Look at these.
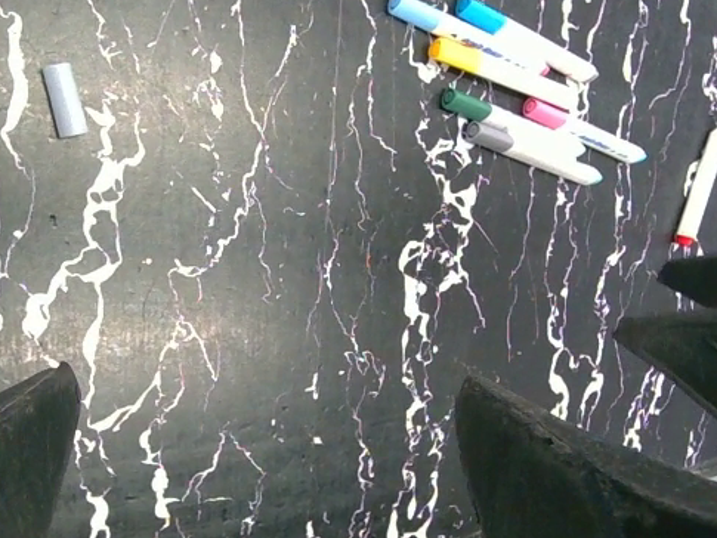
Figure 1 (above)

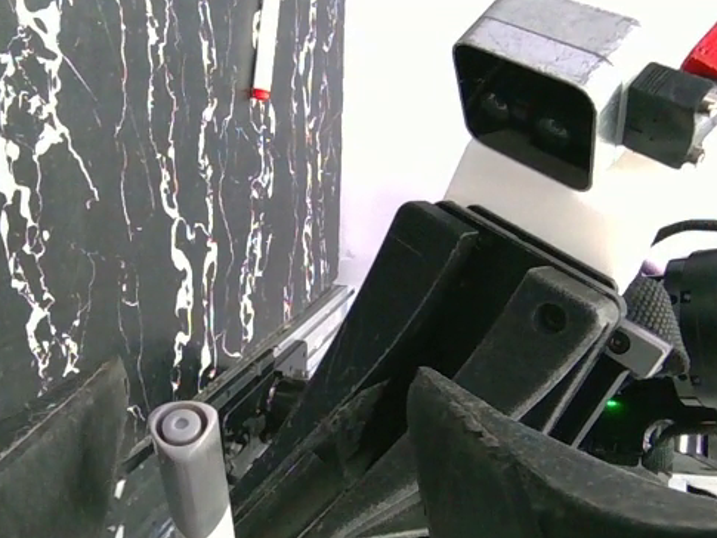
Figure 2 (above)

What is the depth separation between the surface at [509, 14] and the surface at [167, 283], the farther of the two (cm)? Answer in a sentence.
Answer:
How much farther the surface at [167, 283] is than the surface at [509, 14] from the camera: 23.5 cm.
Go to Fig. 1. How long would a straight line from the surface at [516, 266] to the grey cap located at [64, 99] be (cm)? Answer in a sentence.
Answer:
In the real scene, the surface at [516, 266] and the grey cap located at [64, 99] are separated by 30.6 cm, point to point.
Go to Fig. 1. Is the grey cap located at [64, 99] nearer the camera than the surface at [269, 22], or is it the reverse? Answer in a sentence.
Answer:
Of the grey cap located at [64, 99] and the surface at [269, 22], the lower depth value goes to the grey cap located at [64, 99].
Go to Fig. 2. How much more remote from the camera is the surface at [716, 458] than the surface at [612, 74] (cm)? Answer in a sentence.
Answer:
The additional distance from the camera to the surface at [716, 458], beyond the surface at [612, 74], is 15.0 cm.
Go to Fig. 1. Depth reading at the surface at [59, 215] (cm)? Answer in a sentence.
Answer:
From where the picture was taken, the surface at [59, 215] is about 27.3 cm away.
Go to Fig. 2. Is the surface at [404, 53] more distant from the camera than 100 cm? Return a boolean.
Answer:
false
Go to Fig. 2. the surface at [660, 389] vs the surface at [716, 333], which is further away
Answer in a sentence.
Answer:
Seen from the camera, of the surface at [660, 389] and the surface at [716, 333] the further one is the surface at [660, 389].
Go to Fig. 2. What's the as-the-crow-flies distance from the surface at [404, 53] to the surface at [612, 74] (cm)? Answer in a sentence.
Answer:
As the crow flies, the surface at [404, 53] to the surface at [612, 74] is 64.4 cm.
